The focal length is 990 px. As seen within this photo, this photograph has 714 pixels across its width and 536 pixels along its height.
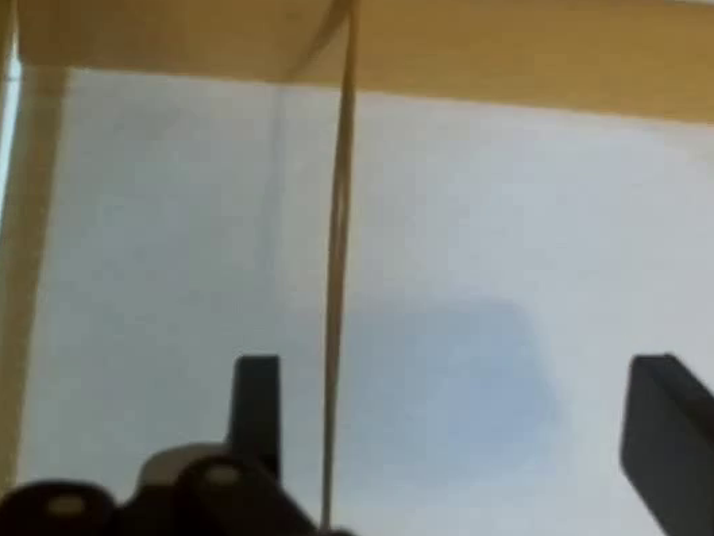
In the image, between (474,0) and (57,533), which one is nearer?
(57,533)

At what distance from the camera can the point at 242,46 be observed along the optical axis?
18.3 centimetres

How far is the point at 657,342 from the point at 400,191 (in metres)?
0.060

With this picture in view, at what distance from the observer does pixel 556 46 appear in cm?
19.1

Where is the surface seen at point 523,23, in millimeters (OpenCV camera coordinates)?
(30, -45, 186)

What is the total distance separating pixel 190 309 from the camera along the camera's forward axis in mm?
183

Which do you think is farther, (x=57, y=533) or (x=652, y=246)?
(x=652, y=246)

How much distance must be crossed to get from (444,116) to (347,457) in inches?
2.71

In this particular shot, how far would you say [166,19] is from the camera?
0.177 m

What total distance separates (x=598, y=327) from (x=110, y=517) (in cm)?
11.8

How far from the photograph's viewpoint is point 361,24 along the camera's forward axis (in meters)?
0.182

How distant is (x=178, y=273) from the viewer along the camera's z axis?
0.183 meters

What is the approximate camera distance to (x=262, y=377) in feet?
0.496

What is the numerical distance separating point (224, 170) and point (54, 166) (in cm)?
3.2

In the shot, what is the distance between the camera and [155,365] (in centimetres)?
18.1

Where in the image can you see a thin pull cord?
(342, 201)

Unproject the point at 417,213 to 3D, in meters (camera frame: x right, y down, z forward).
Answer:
(0.012, -0.010, 0.194)
